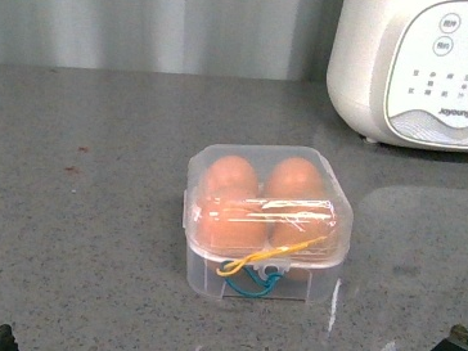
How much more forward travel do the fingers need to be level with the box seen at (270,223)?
Roughly 18.8 centimeters.
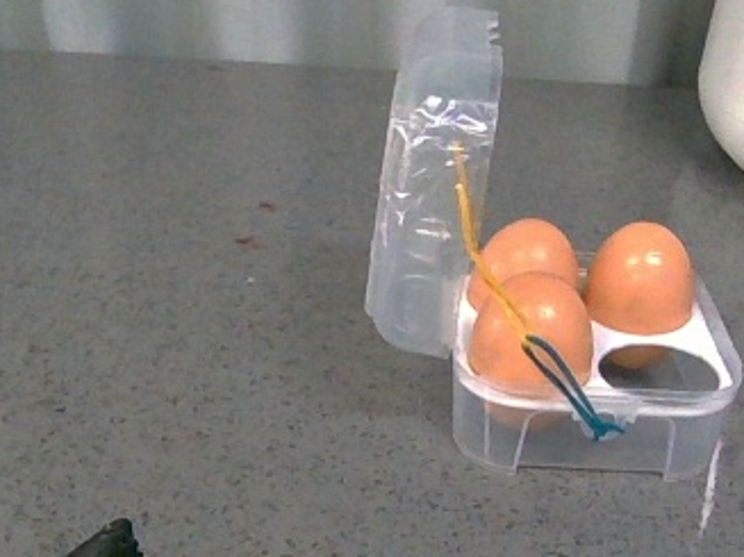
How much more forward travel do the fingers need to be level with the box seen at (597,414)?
Roughly 17.5 centimeters.
